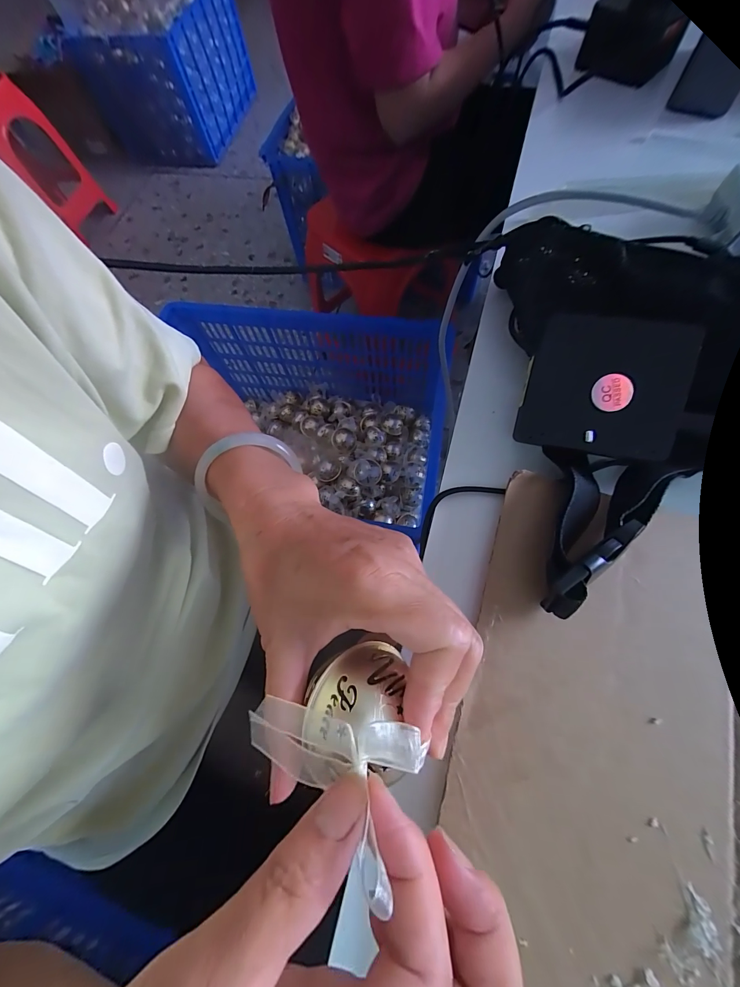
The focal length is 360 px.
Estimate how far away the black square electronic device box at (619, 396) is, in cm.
21.4
